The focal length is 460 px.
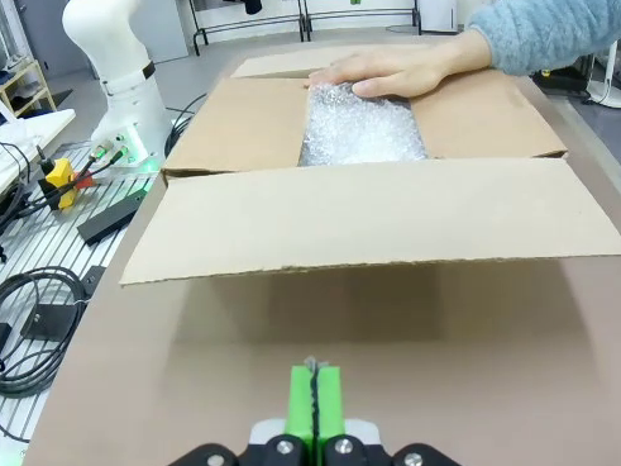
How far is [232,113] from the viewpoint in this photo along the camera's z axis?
46.5cm

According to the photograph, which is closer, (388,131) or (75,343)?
(75,343)

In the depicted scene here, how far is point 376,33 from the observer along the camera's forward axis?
12.352 feet

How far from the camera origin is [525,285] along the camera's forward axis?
377 millimetres

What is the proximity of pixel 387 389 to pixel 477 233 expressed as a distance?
133 mm

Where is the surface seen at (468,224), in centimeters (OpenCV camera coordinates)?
(10.2, -0.6, 27.9)

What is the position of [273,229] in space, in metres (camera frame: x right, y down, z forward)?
(-0.024, -0.002, 0.299)

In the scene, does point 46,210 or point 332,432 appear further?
point 46,210

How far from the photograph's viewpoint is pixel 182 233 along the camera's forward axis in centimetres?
30.9

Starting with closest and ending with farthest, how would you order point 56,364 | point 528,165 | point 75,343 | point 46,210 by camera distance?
point 528,165 < point 75,343 < point 56,364 < point 46,210

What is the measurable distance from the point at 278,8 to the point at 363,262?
4.09 meters

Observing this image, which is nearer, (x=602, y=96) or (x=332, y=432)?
(x=332, y=432)

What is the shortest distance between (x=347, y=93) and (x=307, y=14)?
3.73 m

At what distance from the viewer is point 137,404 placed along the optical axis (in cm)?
32.5

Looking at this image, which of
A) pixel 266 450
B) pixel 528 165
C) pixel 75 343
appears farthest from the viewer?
pixel 75 343

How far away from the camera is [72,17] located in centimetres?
65.7

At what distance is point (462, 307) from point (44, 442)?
14.64 inches

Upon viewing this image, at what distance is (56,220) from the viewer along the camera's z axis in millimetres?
815

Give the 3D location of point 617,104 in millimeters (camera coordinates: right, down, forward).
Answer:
(2055, -895, 2454)

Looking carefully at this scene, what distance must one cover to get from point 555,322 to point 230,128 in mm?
350

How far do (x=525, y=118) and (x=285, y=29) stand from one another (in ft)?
13.02

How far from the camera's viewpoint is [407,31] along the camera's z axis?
12.313 feet

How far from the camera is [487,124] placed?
0.41 meters
